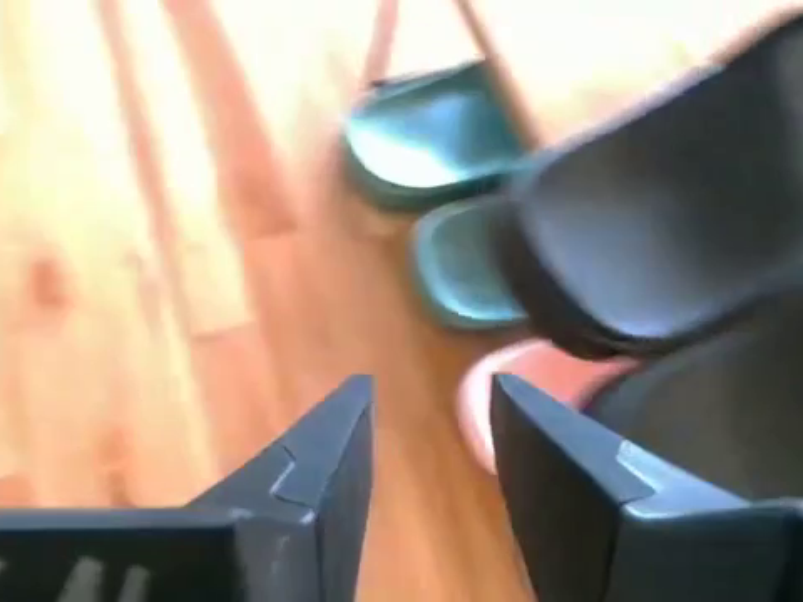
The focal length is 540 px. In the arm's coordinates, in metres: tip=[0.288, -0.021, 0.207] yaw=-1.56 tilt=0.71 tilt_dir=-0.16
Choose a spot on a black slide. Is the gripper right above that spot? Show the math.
Black slide: at (713, 168)
Where the gripper would land: (351, 460)
Error right in the image ≈ 0.121 m
Error up in the image ≈ 0.097 m
Image right, in the arm's axes = (cos(yaw), sin(yaw)) = (cos(-1.56), sin(-1.56)) = (0.011, -1.000)
Image up, in the arm's axes = (-sin(yaw), cos(yaw)) = (1.000, 0.011)
Move = error right × image right + error up × image up = 0.121 × (0.011, -1.000) + 0.097 × (1.000, 0.011) = (0.098, -0.120) m
New position = tip + move = (0.288, -0.021) + (0.098, -0.120) = (0.386, -0.141) m
Length of the move = √(0.098² + (-0.120)²) = 0.155 m
Lined up (within 0.02 m)? 0.155 ≥ 0.02, so no
